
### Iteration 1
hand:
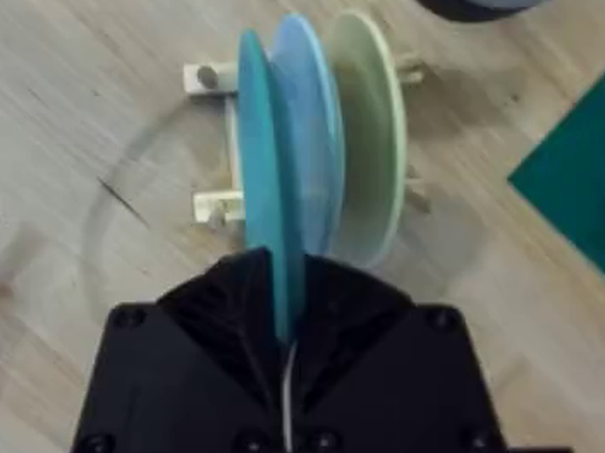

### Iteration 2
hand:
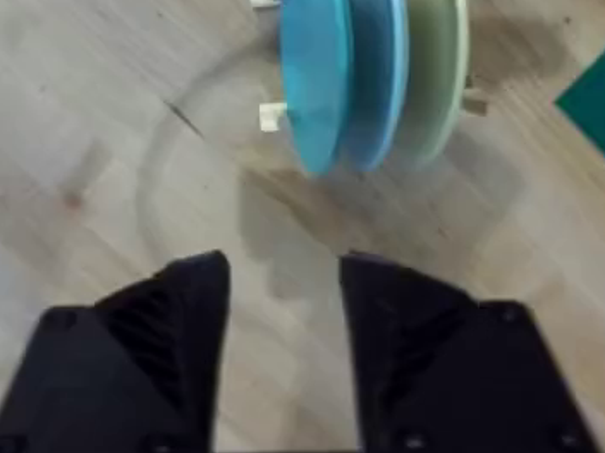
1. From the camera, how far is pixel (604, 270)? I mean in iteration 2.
0.406 m
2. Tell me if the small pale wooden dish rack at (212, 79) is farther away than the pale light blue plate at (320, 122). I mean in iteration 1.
yep
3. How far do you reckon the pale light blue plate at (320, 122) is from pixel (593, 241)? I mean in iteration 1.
0.220 m
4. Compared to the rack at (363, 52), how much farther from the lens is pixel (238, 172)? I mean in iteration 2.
0.120 m
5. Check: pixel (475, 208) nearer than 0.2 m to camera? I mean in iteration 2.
nope
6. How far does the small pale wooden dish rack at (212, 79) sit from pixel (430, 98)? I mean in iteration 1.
0.122 m
